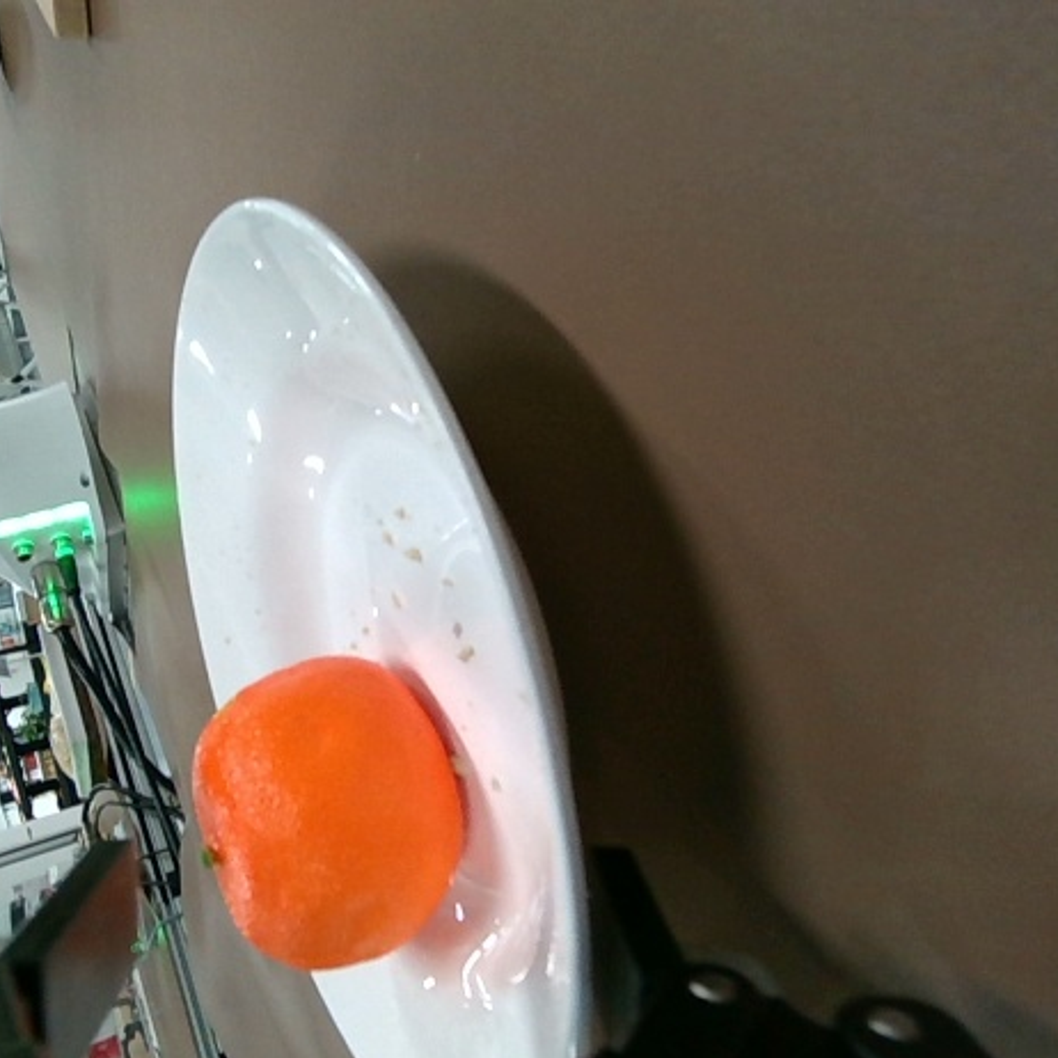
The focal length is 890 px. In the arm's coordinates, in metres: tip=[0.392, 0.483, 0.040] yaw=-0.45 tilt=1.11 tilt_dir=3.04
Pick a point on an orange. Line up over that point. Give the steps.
Orange: at (330, 807)
Spot straight below the gripper: (527, 811)
Gap right in the image ≈ -0.029 m
Gap up in the image ≈ -0.009 m
Image right, in the arm's axes = (cos(yaw), sin(yaw)) = (cos(-0.45), sin(-0.45)) = (0.900, -0.435)
Image up, in the arm's axes = (-sin(yaw), cos(yaw)) = (0.435, 0.900)
Move = gap right · image right + gap up · image up = -0.029 · (0.900, -0.435) + (-0.009) · (0.435, 0.900) = (-0.030, 0.005) m
New position = tip + move = (0.392, 0.483) + (-0.030, 0.005) = (0.362, 0.488) m
Length of the move = √((-0.030)² + 0.005²) = 0.030 m
Lined up to begin with (within 0.02 m)? 0.030 ≥ 0.02, so no
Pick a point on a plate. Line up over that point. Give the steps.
Plate: at (353, 507)
Spot straight below the gripper: (527, 811)
Gap right in the image ≈ -0.083 m
Gap up in the image ≈ 0.036 m
Image right, in the arm's axes = (cos(yaw), sin(yaw)) = (cos(-0.45), sin(-0.45)) = (0.900, -0.435)
Image up, in the arm's axes = (-sin(yaw), cos(yaw)) = (0.435, 0.900)
Move = gap right · image right + gap up · image up = -0.083 · (0.900, -0.435) + 0.036 · (0.435, 0.900) = (-0.059, 0.069) m
New position = tip + move = (0.392, 0.483) + (-0.059, 0.069) = (0.333, 0.552) m
Length of the move = √((-0.059)² + 0.069²) = 0.091 m
Lined up to begin with (within 0.02 m)? 0.091 ≥ 0.02, so no
